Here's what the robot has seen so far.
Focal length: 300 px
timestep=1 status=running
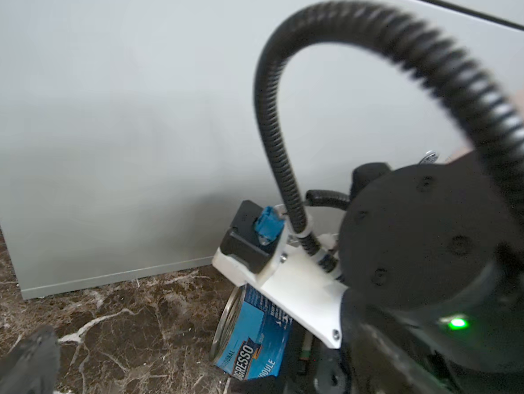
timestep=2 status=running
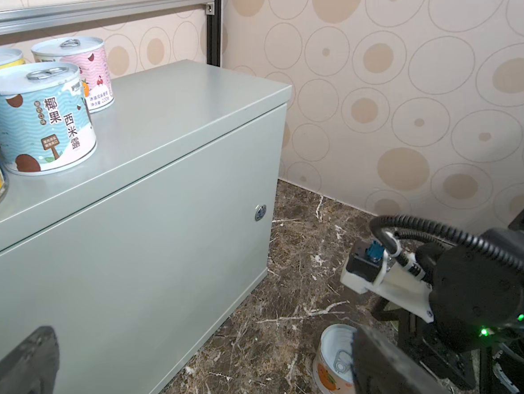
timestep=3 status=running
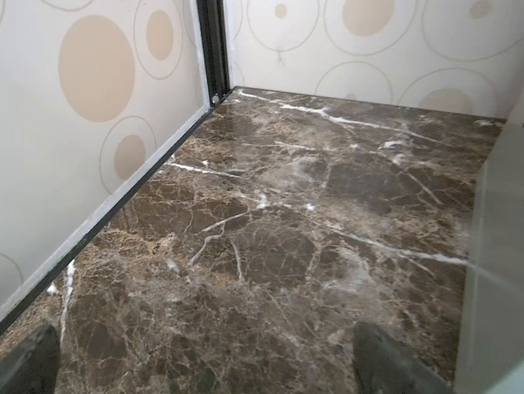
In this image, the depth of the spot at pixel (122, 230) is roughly 10.4 inches.
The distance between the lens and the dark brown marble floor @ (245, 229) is 10.6 inches.
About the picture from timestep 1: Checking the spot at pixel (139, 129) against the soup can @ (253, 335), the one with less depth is the spot at pixel (139, 129).
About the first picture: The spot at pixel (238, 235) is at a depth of 7.4 inches.
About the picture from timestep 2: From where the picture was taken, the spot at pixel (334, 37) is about 27.9 inches away.
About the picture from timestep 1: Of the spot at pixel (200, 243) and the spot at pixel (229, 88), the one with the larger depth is the spot at pixel (200, 243).
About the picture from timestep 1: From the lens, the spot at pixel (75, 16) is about 5.0 inches away.
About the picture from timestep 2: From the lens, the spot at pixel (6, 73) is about 7.6 inches away.
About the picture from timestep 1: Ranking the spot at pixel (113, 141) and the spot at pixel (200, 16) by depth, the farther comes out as the spot at pixel (113, 141).
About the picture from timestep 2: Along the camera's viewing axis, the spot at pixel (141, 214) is 10.4 inches out.
